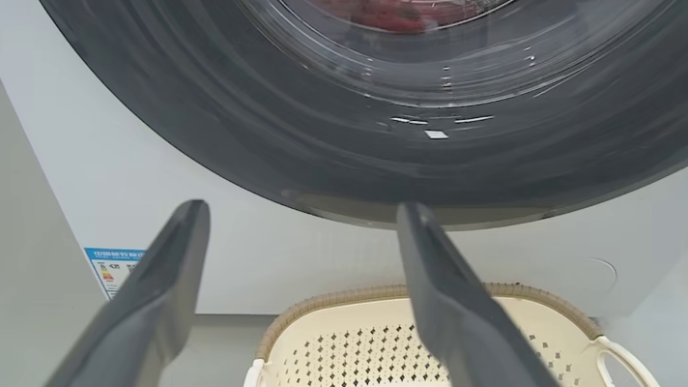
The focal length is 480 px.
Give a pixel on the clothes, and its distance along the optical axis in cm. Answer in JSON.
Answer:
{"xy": [389, 6], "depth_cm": 34.0}

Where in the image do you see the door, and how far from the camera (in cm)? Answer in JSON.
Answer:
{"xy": [128, 69], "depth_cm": 24.7}

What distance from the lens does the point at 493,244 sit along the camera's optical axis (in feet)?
1.405

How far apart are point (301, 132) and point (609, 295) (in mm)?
382

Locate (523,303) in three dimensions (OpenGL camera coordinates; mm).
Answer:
(145, -89, -411)

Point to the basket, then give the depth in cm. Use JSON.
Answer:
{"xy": [351, 370], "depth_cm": 45.0}

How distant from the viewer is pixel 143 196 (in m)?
0.366

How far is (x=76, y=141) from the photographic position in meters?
0.321

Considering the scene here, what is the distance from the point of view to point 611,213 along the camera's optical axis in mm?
406

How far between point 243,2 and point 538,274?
0.363 m

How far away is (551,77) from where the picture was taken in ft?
0.988

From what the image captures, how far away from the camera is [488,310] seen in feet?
0.246

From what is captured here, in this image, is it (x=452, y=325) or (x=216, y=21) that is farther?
(x=216, y=21)

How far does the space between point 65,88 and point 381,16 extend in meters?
0.225

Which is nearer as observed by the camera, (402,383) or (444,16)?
(444,16)

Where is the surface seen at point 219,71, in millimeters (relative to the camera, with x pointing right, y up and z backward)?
(-71, 69, -261)

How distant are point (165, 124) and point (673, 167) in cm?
31.2

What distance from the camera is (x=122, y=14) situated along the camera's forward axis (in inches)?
8.97

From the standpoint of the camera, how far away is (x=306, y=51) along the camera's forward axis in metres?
0.297

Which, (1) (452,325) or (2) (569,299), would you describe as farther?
(2) (569,299)
